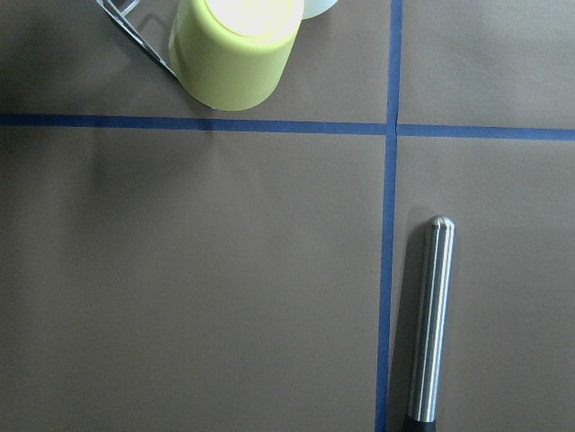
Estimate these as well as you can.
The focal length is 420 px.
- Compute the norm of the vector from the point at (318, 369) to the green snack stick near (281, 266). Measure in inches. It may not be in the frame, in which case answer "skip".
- skip
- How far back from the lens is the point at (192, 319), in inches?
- Somewhere near 14.3 inches.
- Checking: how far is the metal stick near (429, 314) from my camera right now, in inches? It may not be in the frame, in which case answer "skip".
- I'd say 14.2 inches.
